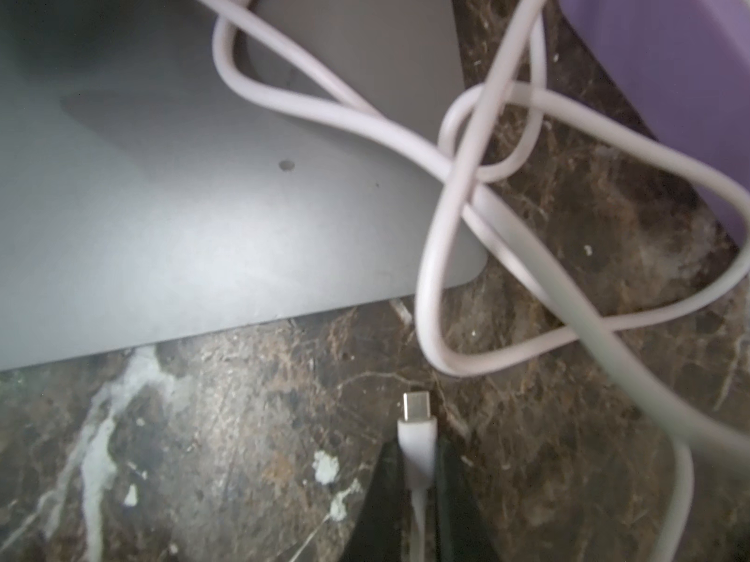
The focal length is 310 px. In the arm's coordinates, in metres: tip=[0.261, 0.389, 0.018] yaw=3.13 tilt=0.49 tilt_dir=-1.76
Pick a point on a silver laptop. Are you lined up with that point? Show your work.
Silver laptop: at (170, 211)
Spot straight below the gripper: (419, 458)
Gap right in the picture ≈ -0.067 m
Gap up in the picture ≈ 0.065 m
Picture right, in the arm's axes = (cos(yaw), sin(yaw)) = (cos(3.13), sin(3.13)) = (-1.000, 0.012)
Picture up, in the arm's axes = (-sin(yaw), cos(yaw)) = (-0.012, -1.000)
Move = gap right × picture right + gap up × picture up = -0.067 × (-1.000, 0.012) + 0.065 × (-0.012, -1.000) = (0.066, -0.066) m
Target = tip + move = (0.261, 0.389) + (0.066, -0.066) = (0.327, 0.323) m
Length of the move = √(0.066² + (-0.066)²) = 0.093 m
Lined up (within 0.02 m)? 0.093 ≥ 0.02, so no
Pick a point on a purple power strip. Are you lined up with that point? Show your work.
Purple power strip: at (714, 73)
Spot straight below the gripper: (419, 458)
Gap right in the picture ≈ 0.070 m
Gap up in the picture ≈ 0.099 m
Picture right, in the arm's axes = (cos(yaw), sin(yaw)) = (cos(3.13), sin(3.13)) = (-1.000, 0.012)
Picture up, in the arm's axes = (-sin(yaw), cos(yaw)) = (-0.012, -1.000)
Move = gap right × picture right + gap up × picture up = 0.070 × (-1.000, 0.012) + 0.099 × (-0.012, -1.000) = (-0.071, -0.098) m
Target = tip + move = (0.261, 0.389) + (-0.071, -0.098) = (0.190, 0.291) m
Length of the move = √((-0.071)² + (-0.098)²) = 0.121 m
Lined up (within 0.02 m)? 0.121 ≥ 0.02, so no
